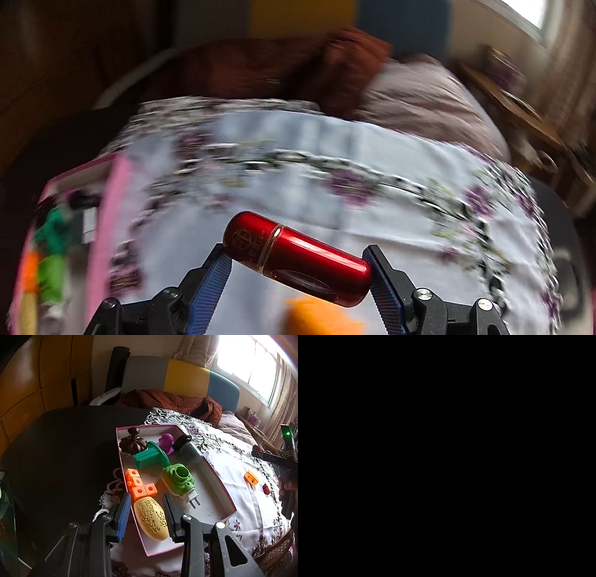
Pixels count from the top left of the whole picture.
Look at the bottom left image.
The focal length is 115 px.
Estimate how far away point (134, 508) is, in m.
0.163
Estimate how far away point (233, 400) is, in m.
0.720
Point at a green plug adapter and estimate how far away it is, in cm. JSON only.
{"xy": [179, 482], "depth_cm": 18.7}
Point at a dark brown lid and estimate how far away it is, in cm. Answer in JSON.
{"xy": [133, 444], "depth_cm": 23.7}
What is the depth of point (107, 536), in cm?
6.3
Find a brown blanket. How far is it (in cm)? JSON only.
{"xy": [167, 400], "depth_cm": 69.1}
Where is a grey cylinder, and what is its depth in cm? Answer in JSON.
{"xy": [188, 449], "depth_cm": 24.5}
